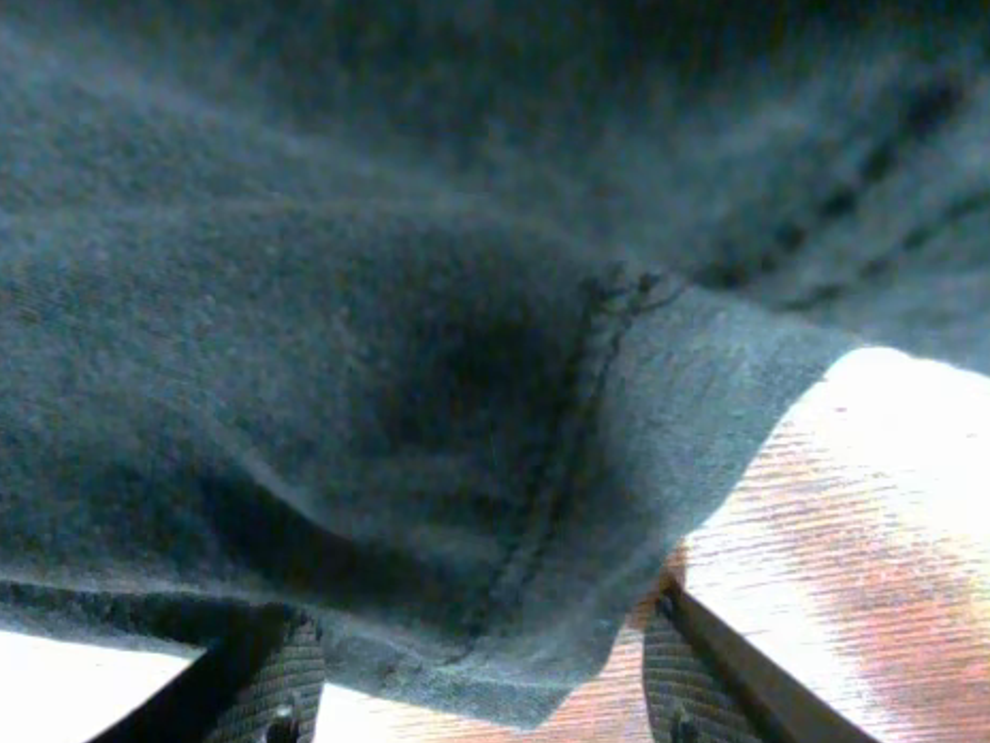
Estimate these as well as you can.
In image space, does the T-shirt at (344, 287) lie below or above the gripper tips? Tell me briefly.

In the frame, the T-shirt at (344, 287) is above the gripper tips.

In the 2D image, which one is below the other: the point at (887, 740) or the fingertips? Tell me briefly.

In the 2D image, the point at (887, 740) is below the fingertips.

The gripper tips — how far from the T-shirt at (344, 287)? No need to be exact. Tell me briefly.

From the end effector fingertips to the T-shirt at (344, 287) it is 2 inches.

